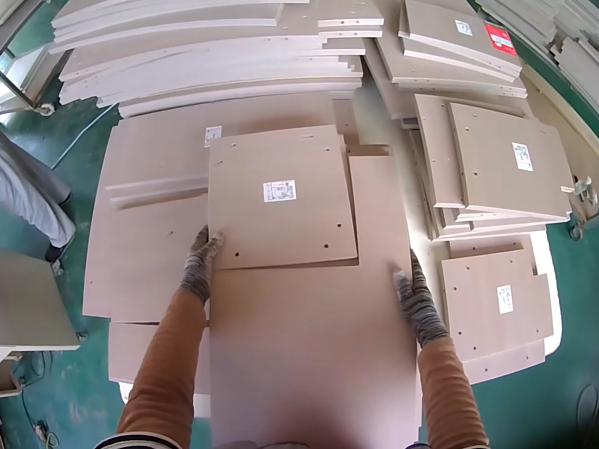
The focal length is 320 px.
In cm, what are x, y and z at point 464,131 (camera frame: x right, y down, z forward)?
(31.8, -18.1, 52.7)

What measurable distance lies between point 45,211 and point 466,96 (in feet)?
5.887

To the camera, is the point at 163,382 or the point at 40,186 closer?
the point at 163,382

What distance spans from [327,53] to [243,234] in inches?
16.76

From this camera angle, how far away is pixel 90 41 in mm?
504

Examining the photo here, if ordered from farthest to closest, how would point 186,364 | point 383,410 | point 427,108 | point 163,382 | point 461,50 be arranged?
point 461,50 > point 427,108 > point 383,410 > point 186,364 > point 163,382

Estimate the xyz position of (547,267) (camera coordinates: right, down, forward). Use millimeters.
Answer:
(648, 99, 624)

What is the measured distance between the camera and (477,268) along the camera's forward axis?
0.621 metres

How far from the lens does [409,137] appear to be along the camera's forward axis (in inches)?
28.24

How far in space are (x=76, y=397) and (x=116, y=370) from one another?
4.110ft

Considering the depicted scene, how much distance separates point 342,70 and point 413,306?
0.531 m

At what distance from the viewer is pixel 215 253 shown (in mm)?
545

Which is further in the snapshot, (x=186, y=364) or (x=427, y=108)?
(x=427, y=108)

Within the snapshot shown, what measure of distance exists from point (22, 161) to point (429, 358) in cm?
176.9

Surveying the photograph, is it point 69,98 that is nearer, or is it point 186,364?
point 186,364

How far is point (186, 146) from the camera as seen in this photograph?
73.1 cm

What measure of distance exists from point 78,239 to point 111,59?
1.499 metres

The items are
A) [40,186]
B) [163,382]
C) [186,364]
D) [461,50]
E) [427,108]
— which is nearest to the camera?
[163,382]

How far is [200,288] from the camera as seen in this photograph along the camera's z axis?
50.6cm

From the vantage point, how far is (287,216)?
1.902 feet

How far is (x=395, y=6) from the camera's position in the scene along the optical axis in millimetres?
697

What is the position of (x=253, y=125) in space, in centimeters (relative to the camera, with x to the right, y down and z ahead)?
(-11.3, -25.0, 76.2)

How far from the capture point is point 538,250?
641 mm
